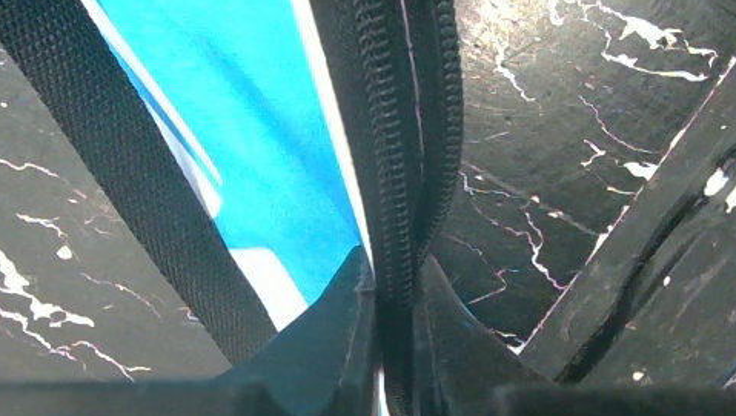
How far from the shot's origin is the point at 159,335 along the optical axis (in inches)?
11.73

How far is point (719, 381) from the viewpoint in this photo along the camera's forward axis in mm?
312

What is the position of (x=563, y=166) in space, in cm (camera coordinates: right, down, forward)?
(7.9, -1.7, 26.5)

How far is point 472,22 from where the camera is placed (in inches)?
9.47

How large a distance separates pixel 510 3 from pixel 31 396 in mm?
231

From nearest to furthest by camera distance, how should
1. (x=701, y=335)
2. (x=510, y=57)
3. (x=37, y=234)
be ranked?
(x=510, y=57) < (x=37, y=234) < (x=701, y=335)

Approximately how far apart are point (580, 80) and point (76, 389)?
0.243 m

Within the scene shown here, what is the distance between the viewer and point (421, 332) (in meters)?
0.096

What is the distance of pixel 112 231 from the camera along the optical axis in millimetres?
277

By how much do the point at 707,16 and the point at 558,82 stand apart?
6.0 cm

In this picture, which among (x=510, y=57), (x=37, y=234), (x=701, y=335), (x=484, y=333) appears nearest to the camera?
(x=484, y=333)

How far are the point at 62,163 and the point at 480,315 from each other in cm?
18.3

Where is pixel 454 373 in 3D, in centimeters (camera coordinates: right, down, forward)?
(1.0, 2.0, 8.0)

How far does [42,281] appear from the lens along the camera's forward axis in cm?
28.6

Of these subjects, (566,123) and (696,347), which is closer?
(566,123)

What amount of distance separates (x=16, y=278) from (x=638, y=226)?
26.3cm

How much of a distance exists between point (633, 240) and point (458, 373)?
0.755ft

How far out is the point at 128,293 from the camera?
0.289 metres

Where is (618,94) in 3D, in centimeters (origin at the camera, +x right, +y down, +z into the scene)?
(9.8, -4.4, 25.3)

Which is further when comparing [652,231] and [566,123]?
[652,231]

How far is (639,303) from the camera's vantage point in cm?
29.9

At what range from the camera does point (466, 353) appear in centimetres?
8.7

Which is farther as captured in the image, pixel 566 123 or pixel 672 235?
pixel 672 235
